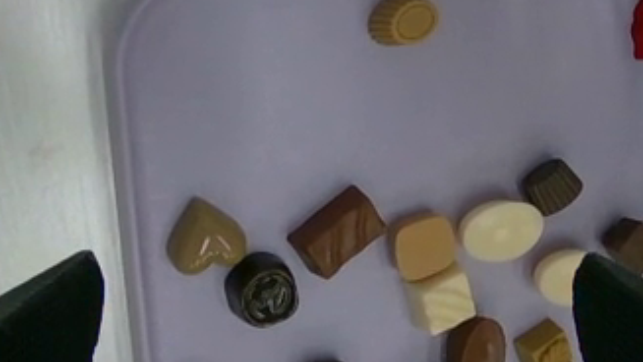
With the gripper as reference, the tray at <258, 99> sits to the left.
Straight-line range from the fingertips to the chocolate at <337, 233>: 15 cm.
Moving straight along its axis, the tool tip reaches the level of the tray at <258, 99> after 13 cm.
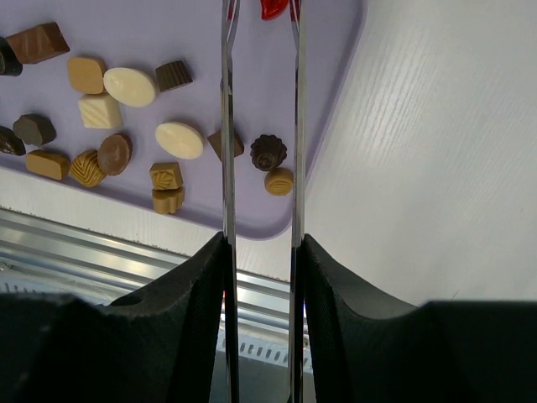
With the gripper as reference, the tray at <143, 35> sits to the left.
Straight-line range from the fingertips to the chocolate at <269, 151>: 12 cm.
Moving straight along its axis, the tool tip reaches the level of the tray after 16 cm.
